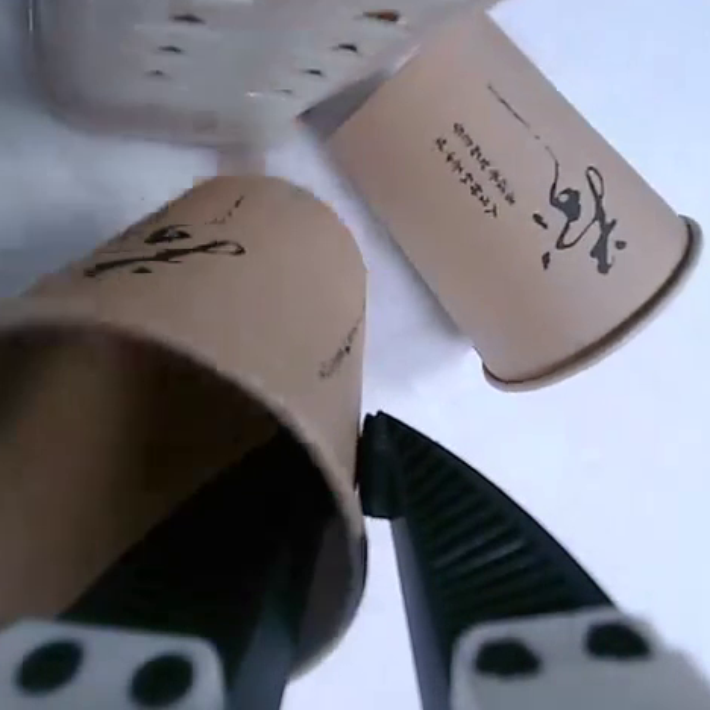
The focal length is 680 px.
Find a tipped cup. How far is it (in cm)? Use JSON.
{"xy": [508, 210], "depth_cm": 16.5}
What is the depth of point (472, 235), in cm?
17.0
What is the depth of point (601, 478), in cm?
26.0
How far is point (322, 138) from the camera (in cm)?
19.9
